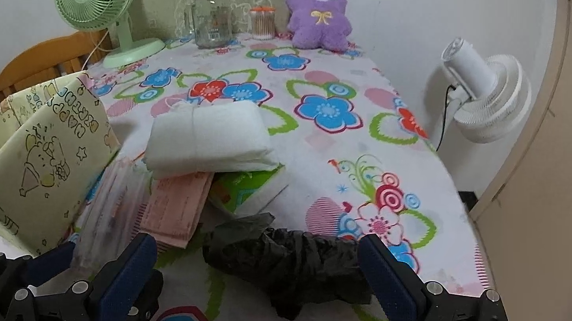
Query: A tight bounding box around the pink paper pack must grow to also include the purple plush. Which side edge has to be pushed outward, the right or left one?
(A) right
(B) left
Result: A
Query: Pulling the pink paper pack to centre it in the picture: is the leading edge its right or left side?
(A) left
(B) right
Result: B
